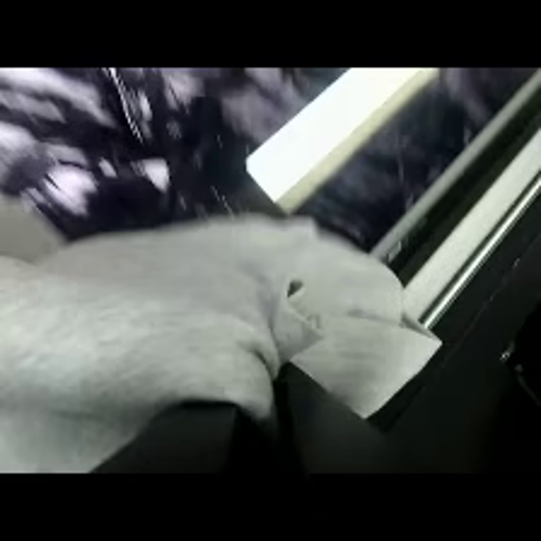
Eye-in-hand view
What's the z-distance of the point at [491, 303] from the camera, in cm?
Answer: 49.7 centimetres
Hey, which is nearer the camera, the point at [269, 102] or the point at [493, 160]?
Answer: the point at [269, 102]
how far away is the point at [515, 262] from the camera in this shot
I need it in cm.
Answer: 50.6 centimetres
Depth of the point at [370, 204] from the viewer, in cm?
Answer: 45.2 centimetres
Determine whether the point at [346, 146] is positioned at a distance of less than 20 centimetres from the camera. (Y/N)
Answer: N
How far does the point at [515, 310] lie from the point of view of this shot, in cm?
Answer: 51.1 centimetres
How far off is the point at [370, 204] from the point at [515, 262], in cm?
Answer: 15.4 centimetres
